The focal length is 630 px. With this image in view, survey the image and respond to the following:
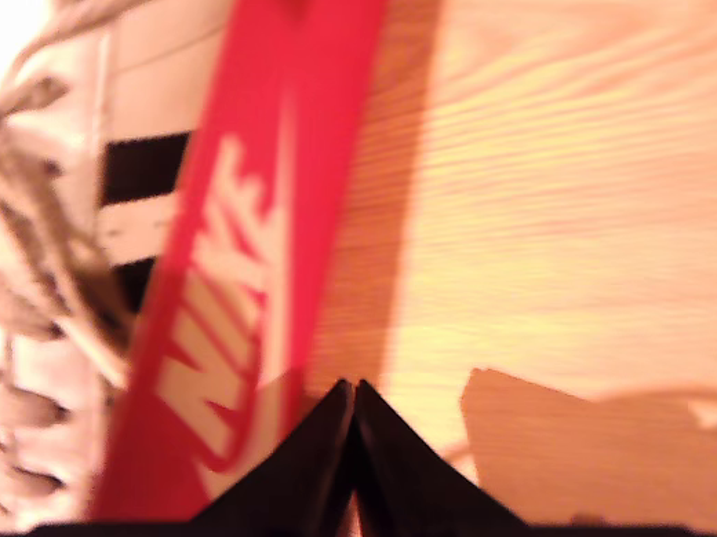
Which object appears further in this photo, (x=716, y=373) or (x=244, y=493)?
(x=716, y=373)

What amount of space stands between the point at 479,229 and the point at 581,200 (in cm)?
3.1

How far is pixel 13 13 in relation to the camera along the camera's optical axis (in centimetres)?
14.2

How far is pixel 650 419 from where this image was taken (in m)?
0.162

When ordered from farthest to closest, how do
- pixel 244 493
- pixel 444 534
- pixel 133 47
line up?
pixel 133 47, pixel 244 493, pixel 444 534

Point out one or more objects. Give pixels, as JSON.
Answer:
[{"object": "white shoe", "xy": [18, 209]}]

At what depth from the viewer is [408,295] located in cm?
19.9

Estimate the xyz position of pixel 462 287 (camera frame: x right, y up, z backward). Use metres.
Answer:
(0.032, -0.006, -0.194)

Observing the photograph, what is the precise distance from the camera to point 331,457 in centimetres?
9.6

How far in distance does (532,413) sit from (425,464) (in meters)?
0.088

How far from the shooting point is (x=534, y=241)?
19.1cm

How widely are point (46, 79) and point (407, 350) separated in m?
0.121

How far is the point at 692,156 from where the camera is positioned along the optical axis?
0.184 m

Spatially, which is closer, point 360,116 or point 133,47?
point 133,47

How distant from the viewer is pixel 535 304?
184 millimetres

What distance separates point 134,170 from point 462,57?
0.421 ft

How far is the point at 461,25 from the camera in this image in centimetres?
23.2

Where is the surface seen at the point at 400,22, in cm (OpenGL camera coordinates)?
(1.6, 9.6, -24.4)
